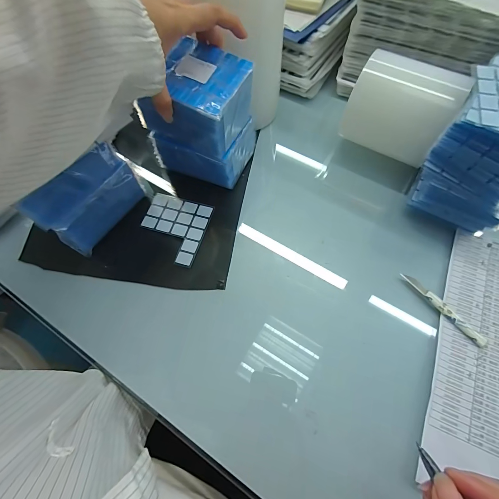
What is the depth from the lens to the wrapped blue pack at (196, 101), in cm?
35.1
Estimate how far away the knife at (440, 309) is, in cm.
33.2
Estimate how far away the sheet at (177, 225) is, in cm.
39.6
